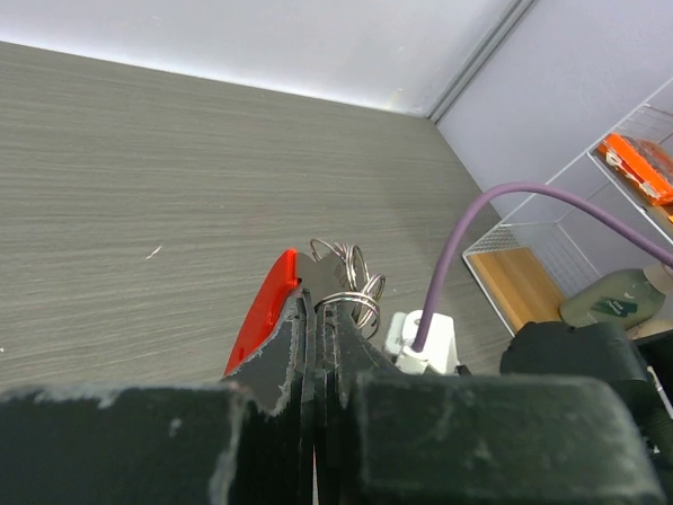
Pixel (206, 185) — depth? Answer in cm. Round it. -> 55 centimetres
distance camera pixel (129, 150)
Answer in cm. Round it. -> 52 centimetres
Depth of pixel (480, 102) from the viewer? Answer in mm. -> 943 millimetres
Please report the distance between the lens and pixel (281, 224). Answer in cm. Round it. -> 57 centimetres
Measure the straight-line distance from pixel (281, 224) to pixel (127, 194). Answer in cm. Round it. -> 18 centimetres
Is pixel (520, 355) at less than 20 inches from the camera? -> yep
